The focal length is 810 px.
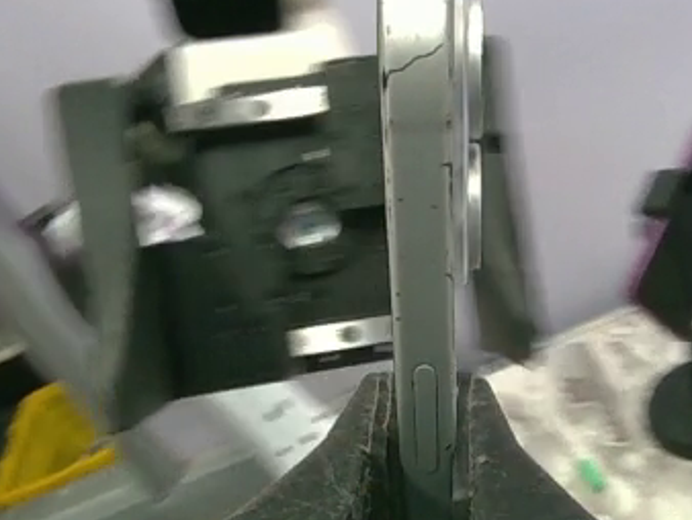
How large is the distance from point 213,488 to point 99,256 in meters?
0.686

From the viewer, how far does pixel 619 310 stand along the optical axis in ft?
2.700

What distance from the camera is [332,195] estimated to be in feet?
0.882

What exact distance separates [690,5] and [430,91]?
28.40 inches

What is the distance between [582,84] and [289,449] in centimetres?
43.1

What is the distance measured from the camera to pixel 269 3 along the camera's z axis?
0.278 metres

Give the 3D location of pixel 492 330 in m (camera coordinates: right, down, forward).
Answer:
(0.037, 0.018, 0.201)

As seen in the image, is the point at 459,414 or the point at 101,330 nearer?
the point at 459,414

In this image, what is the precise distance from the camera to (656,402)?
0.662 metres

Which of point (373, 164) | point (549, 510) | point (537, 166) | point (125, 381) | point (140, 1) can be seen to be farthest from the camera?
point (537, 166)

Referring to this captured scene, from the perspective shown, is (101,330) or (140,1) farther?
(140,1)

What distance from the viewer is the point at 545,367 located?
0.781 metres

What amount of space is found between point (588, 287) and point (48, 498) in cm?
66.0

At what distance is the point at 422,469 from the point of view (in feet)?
0.355

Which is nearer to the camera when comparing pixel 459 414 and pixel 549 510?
pixel 549 510

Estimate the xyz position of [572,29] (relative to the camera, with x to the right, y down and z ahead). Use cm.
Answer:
(20.6, -20.9, 71.5)

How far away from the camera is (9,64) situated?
2.267 ft

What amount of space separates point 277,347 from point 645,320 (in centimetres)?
60.9

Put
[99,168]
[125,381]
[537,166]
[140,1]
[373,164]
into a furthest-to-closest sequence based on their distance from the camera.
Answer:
[537,166], [140,1], [373,164], [99,168], [125,381]

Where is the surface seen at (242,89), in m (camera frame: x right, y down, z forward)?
(-0.033, -0.057, 0.277)

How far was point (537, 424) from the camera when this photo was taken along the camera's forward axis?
72.4cm

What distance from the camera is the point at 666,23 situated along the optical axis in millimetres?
716

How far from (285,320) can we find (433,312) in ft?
0.539
